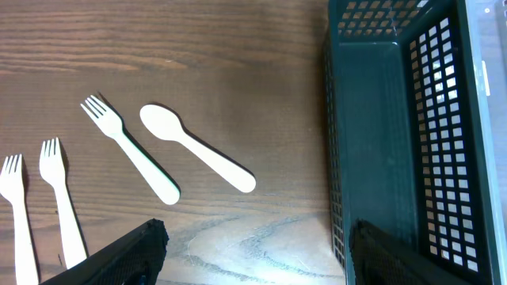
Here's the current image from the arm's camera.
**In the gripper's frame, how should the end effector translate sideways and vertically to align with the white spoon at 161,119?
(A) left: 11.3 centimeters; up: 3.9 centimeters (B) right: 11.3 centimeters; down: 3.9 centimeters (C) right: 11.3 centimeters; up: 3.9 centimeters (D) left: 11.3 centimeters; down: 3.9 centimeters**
(D)

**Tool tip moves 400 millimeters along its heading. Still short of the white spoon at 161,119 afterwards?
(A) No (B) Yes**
(A)

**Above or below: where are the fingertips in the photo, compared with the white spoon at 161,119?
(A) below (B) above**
(A)

